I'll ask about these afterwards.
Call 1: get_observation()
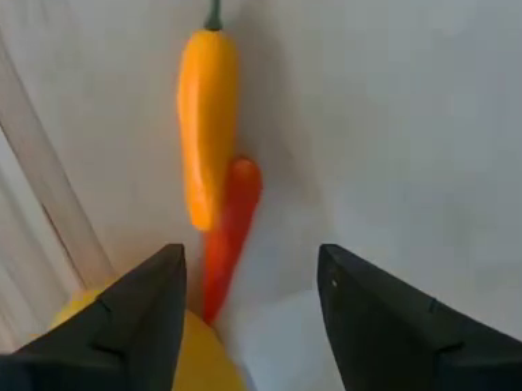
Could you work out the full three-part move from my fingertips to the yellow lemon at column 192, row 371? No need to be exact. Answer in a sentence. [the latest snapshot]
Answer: In gripper coordinates, the offset from the fingertips to the yellow lemon at column 192, row 371 is 17 millimeters to the left, 37 millimeters down and 5 millimeters forward.
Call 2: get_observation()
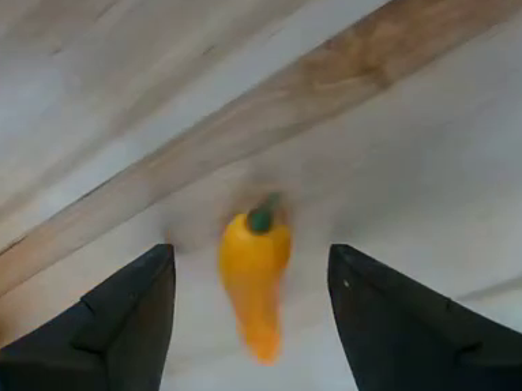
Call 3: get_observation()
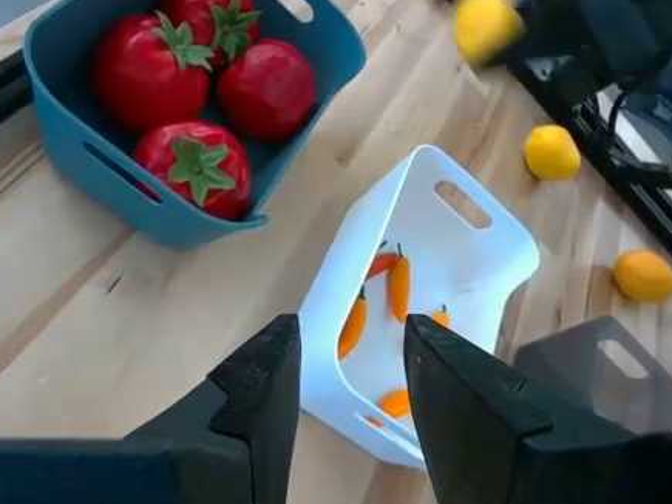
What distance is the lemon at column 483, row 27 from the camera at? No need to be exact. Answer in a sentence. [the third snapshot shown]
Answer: The lemon at column 483, row 27 appears at a camera distance of 374 millimeters.
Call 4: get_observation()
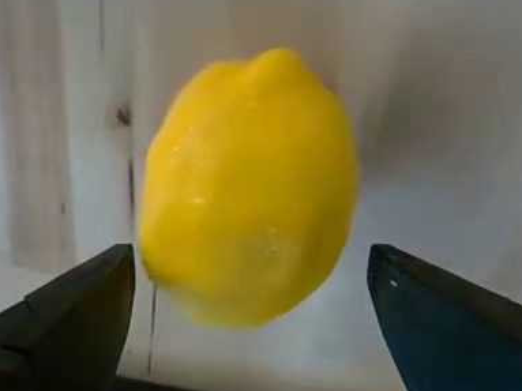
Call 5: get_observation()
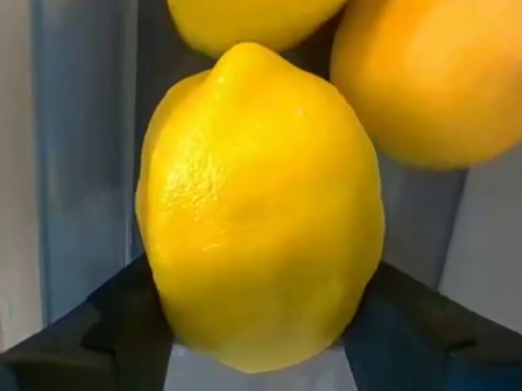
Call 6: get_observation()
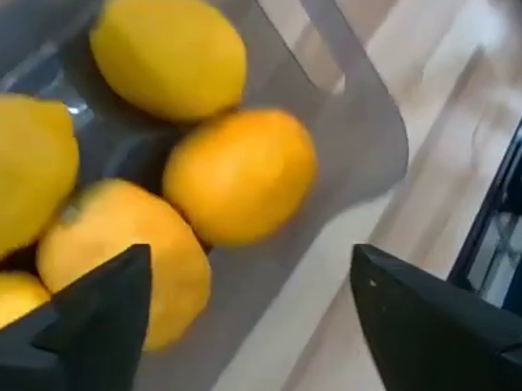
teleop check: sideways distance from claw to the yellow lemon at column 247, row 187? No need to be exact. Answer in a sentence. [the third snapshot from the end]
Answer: The horizontal offset in the image from the tool tip to the yellow lemon at column 247, row 187 is 4 millimeters to the left.
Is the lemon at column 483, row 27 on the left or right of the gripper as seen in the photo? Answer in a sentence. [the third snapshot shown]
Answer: Relative to the end effector, the lemon at column 483, row 27 falls on the right.
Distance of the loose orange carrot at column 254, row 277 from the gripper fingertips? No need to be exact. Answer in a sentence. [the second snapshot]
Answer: Measured from the fingertips, the loose orange carrot at column 254, row 277 is 4 millimeters away.
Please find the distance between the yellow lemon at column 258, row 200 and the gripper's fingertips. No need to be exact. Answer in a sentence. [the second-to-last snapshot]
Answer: The distance from the fingertips to the yellow lemon at column 258, row 200 is 40 millimeters.
